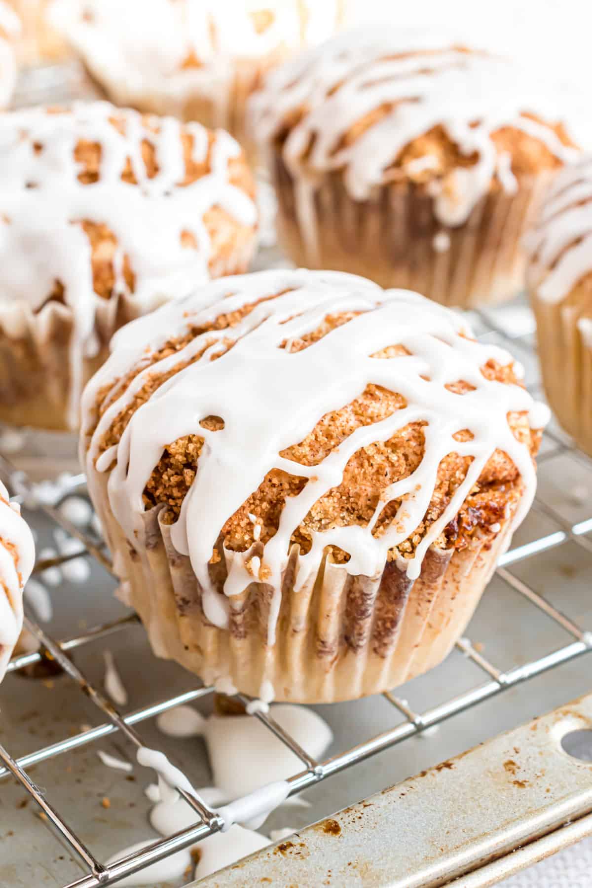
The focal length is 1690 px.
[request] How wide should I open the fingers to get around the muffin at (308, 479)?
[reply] 7.4 centimeters
